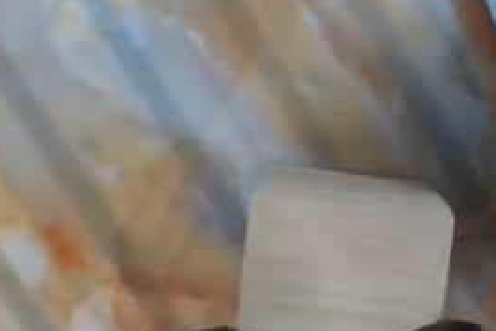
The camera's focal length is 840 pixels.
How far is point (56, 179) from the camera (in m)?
0.297
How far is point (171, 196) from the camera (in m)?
0.299
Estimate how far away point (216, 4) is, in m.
0.293
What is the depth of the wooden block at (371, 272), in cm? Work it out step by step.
Real size ≈ 5.9 cm
Opposite edges: (243, 255), (446, 282)
Size in pixels = √((446 - 243)² + (282 - 255)²) = 205 px
Distance = focal length · real size / size in pixels = 840 · 5.9 / 205 = 24.2 cm
